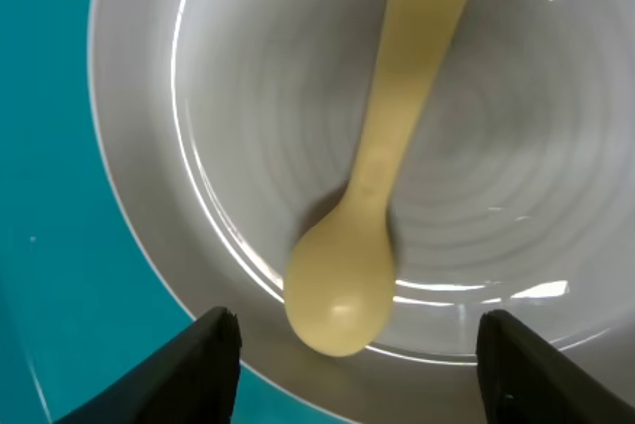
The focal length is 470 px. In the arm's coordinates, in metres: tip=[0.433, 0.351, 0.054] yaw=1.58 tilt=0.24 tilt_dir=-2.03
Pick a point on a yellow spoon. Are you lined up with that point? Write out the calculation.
Yellow spoon: pixel (339, 286)
Where the gripper would land: (391, 230)
Gap right in the image ~ -0.014 m
Gap up in the image ~ -0.017 m
Image right, in the arm's axes = (cos(yaw), sin(yaw)) = (cos(1.58), sin(1.58)) = (-0.009, 1.000)
Image up, in the arm's axes = (-sin(yaw), cos(yaw)) = (-1.000, -0.009)
Move = gap right * image right + gap up * image up = -0.014 * (-0.009, 1.000) + (-0.017) * (-1.000, -0.009) = (0.017, -0.014) m
New position = tip + move = (0.433, 0.351) + (0.017, -0.014) = (0.450, 0.337) m
Distance to move = sqrt(0.017**2 + (-0.014)**2) = 0.022 m
Lined up (within 0.02 m)? 0.022 >= 0.02, so no
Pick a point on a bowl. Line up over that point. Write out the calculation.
Bowl: pixel (608, 206)
Where the gripper would land: (391, 230)
Gap right in the image ~ 0.057 m
Gap up in the image ~ 0.013 m
Image right, in the arm's axes = (cos(yaw), sin(yaw)) = (cos(1.58), sin(1.58)) = (-0.009, 1.000)
Image up, in the arm's axes = (-sin(yaw), cos(yaw)) = (-1.000, -0.009)
Move = gap right * image right + gap up * image up = 0.057 * (-0.009, 1.000) + 0.013 * (-1.000, -0.009) = (-0.014, 0.057) m
New position = tip + move = (0.433, 0.351) + (-0.014, 0.057) = (0.419, 0.408) m
Distance to move = sqrt((-0.014)**2 + 0.057**2) = 0.059 m
Lined up before moving (within 0.02 m)? 0.059 >= 0.02, so no
